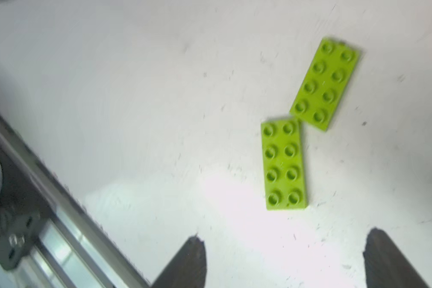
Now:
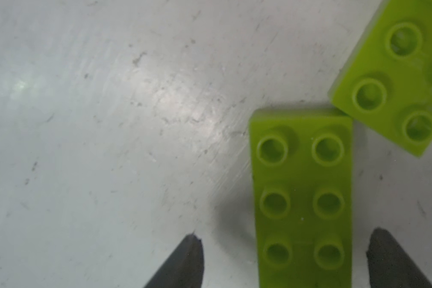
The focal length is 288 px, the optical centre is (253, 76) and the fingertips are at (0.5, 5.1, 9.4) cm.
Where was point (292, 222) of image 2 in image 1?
[276, 161]
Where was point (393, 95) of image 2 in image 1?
[309, 106]
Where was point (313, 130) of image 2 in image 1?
[282, 123]
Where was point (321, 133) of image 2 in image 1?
[284, 123]
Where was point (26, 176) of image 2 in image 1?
[175, 161]
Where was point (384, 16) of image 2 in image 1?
[302, 80]
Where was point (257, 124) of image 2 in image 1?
[262, 123]
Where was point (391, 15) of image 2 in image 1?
[306, 79]
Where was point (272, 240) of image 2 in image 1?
[268, 170]
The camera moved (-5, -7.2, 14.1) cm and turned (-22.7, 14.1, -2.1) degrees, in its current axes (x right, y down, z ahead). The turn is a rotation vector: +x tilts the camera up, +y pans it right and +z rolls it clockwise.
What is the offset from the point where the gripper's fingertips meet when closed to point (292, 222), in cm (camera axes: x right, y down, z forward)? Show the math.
In image 1: (276, 161)
Lens distortion: small
Corrected for the turn = (276, 161) rotated by (22.7, -14.1, 2.1) degrees = (203, 44)
Parallax in y = 44 - 222 = -178 px
Pixels from centre = 44 - 76 = -32 px
Depth = (focal length · move down - pixels from centre · move ahead) / parallax = (288 · (-7.2) - (-32) · 14.1) / (-178) = (-2073.6 - (-451.2)) / (-178) = -1622.4 / (-178) = 9.1 cm
Right of the camera ≈ 1.2 cm
Down from the camera ≈ 4.3 cm
Offset = (right, down, depth) - fingertips = (1.2, 4.3, 9.1) - (0.5, 5.1, 9.4) = (0.7, -0.8, -0.3) cm
If I closed now, would that point be between the fingertips? yes
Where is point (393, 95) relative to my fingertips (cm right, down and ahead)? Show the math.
In image 1: (309, 106)
Lens distortion: small
Corrected for the turn = (309, 106) rotated by (22.7, -14.1, 2.1) degrees = (238, -10)
Parallax in x = 238 - 393 = -155 px
Pixels from centre = 238 - 253 = -15 px
Depth = (focal length · move right - pixels from centre · move ahead) / parallax = (288 · (-5) - (-15) · 14.1) / (-155) = (-1440 - (-211.5)) / (-155) = -1228.5 / (-155) = 7.9 cm
Right of the camera = (x - centre x) · depth / focal length = (393 - 253) · 7.9 / 288 = 3.8 cm
Down from the camera = (y - centre y) · depth / focal length = (95 - 76) · 7.9 / 288 = 0.5 cm
Offset = (right, down, depth) - fingertips = (3.8, 0.5, 7.9) - (0.5, 5.1, 9.4) = (3.3, -4.6, -1.5) cm
If I closed now, would that point be between the fingertips? no
